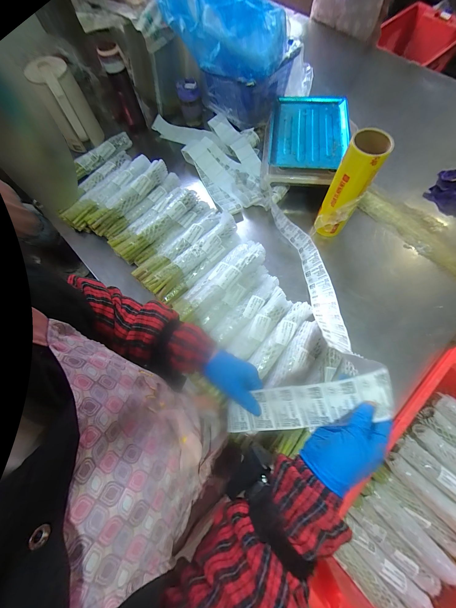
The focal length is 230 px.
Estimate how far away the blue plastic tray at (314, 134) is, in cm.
73.3
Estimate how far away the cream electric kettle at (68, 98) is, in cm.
72.9
